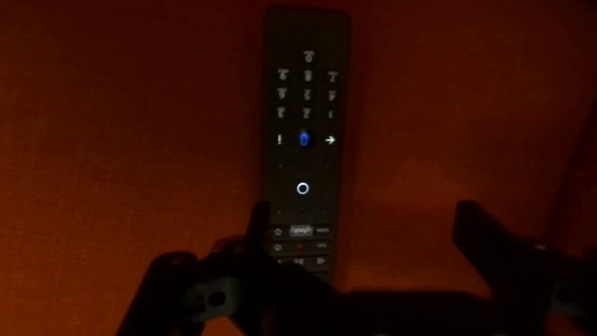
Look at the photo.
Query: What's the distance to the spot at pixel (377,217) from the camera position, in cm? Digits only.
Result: 22.2
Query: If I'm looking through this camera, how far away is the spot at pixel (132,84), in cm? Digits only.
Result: 18.9
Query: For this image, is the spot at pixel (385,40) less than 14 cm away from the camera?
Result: No
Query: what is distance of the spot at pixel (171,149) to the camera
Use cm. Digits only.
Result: 19.7
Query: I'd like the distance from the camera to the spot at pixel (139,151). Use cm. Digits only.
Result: 19.4
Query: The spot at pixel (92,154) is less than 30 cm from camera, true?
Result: Yes
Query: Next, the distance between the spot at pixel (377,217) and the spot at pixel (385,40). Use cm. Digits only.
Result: 11.0
